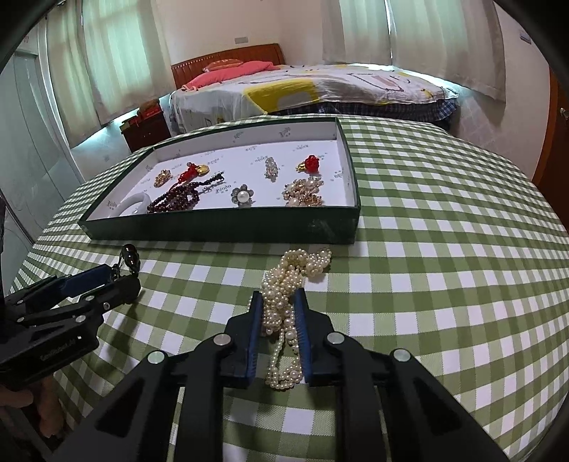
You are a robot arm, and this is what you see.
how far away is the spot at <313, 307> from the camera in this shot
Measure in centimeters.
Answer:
12.6 centimetres
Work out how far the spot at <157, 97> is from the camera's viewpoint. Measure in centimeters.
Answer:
165.2 centimetres
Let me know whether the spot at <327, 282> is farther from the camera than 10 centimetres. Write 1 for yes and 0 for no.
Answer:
1
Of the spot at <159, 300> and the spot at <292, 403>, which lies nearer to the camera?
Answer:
The spot at <292, 403>
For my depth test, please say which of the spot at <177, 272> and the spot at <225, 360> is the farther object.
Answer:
The spot at <177, 272>
